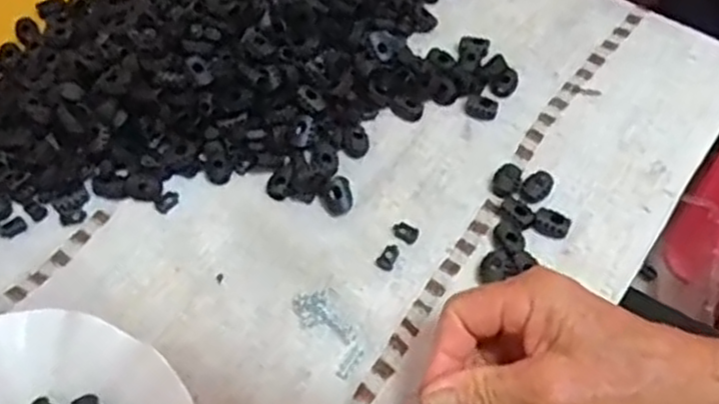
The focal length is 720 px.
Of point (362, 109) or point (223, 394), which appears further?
point (362, 109)

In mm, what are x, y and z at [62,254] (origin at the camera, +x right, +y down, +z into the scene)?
(-179, 32, 435)

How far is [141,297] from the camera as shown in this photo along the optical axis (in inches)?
16.46

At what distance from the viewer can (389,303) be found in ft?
1.368

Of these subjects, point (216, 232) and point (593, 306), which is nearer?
point (593, 306)

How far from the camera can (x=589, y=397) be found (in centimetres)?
30.4

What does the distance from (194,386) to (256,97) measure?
0.185 m

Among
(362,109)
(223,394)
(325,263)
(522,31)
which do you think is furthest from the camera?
(522,31)

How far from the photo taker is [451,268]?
0.433 m

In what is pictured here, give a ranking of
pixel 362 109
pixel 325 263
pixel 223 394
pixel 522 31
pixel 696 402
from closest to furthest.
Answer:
pixel 696 402 < pixel 223 394 < pixel 325 263 < pixel 362 109 < pixel 522 31

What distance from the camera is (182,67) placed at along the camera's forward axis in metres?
0.453

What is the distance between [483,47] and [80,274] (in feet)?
1.031

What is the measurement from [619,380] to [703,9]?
0.779 meters

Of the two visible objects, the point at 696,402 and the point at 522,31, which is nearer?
the point at 696,402

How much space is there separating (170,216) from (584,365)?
0.263 metres

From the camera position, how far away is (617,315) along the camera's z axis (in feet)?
1.042

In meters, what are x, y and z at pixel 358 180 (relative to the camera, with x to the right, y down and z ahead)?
(0.000, -0.014, 0.463)

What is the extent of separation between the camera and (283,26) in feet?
1.568

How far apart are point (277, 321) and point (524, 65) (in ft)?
0.857

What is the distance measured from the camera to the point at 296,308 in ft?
1.363

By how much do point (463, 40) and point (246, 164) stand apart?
7.41 inches

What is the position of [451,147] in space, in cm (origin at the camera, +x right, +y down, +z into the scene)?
(6.1, -3.6, 48.1)

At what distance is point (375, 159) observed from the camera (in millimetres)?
474
